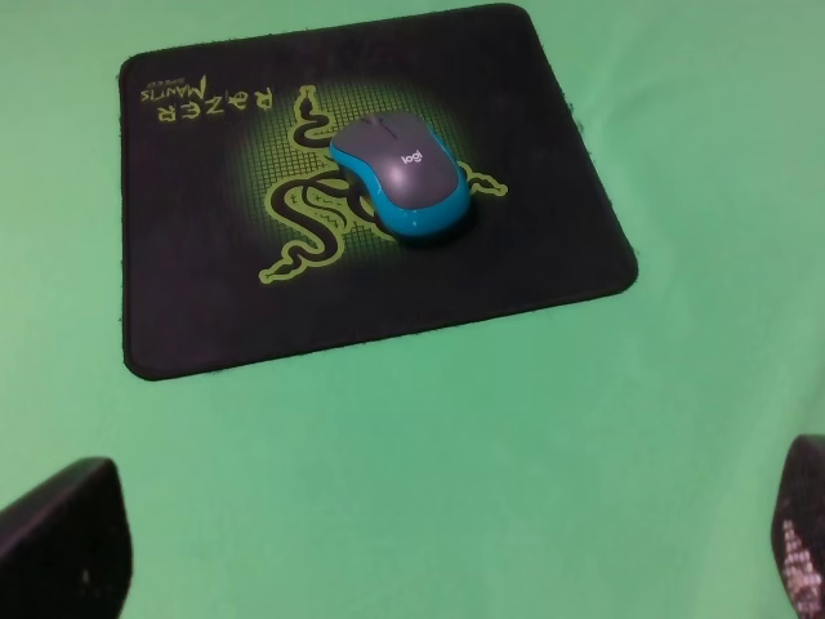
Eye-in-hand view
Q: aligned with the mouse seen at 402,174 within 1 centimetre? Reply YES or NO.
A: NO.
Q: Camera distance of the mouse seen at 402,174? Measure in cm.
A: The depth at the mouse seen at 402,174 is 41.7 centimetres.
